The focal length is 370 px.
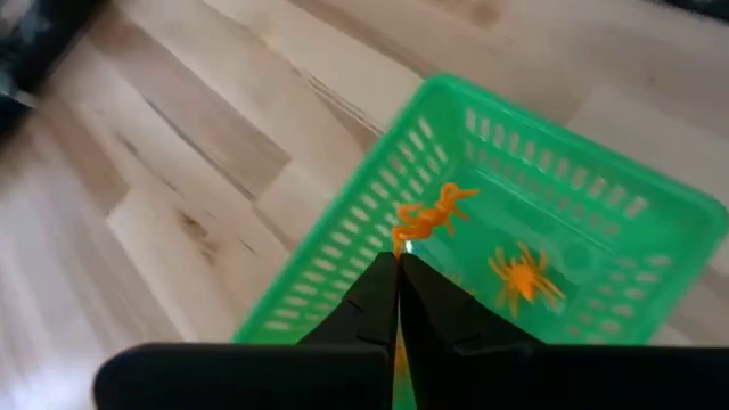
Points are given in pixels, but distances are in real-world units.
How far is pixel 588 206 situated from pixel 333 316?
134 mm

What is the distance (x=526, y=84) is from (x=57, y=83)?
0.424m

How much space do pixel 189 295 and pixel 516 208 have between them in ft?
0.672

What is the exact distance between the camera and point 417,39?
0.229 metres

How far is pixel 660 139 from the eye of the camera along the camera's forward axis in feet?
0.558

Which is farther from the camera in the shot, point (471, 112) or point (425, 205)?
point (425, 205)

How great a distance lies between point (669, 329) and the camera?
0.494ft

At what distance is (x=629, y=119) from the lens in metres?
0.177

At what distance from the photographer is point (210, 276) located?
0.776 feet

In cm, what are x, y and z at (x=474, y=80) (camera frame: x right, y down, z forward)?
(6.1, -7.3, 20.9)

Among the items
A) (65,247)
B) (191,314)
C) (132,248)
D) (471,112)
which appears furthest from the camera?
(65,247)

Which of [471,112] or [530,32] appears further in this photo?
[530,32]

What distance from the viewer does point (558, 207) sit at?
0.170 meters

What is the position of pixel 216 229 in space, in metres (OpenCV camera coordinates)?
(-0.100, 0.014, 0.244)

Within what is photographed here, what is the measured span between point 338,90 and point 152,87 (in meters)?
0.176

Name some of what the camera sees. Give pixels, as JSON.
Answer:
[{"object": "orange spider trinket", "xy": [433, 213]}]

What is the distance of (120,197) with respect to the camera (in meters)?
0.285

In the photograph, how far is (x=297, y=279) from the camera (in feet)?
0.522
